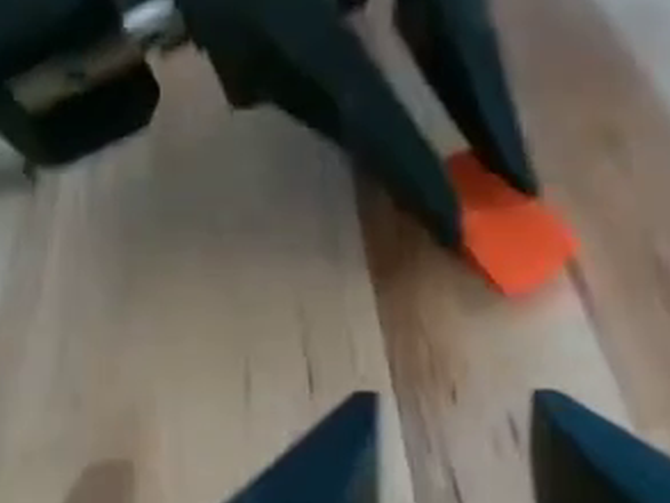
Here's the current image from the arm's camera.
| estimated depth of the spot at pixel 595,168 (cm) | 18.8 |
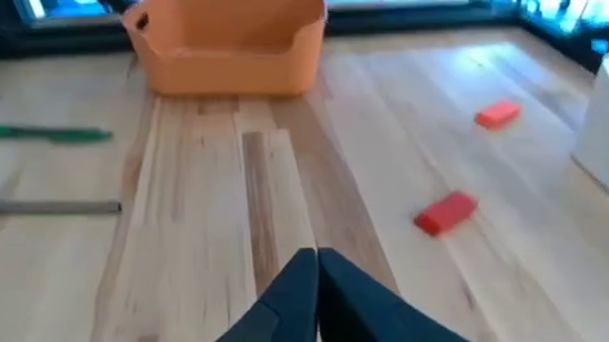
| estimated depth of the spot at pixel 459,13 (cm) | 62.7 |
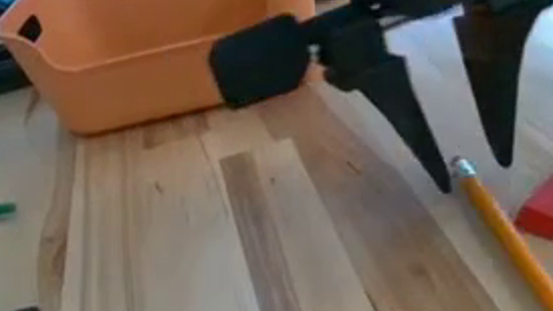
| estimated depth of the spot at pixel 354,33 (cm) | 26.8 |
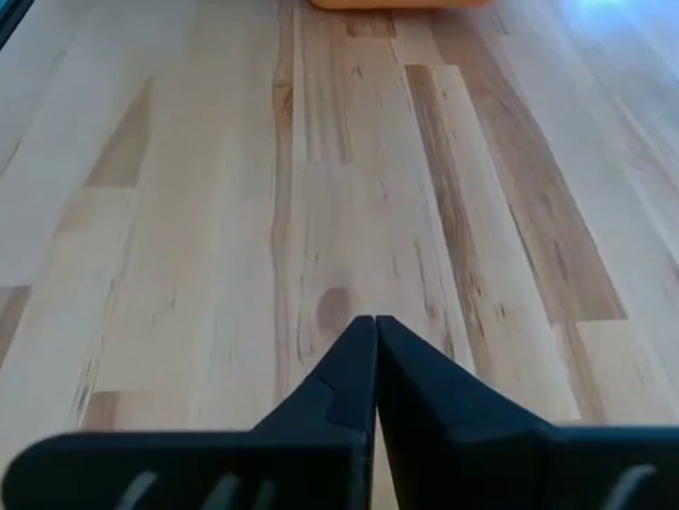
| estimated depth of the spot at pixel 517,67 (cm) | 37.1 |
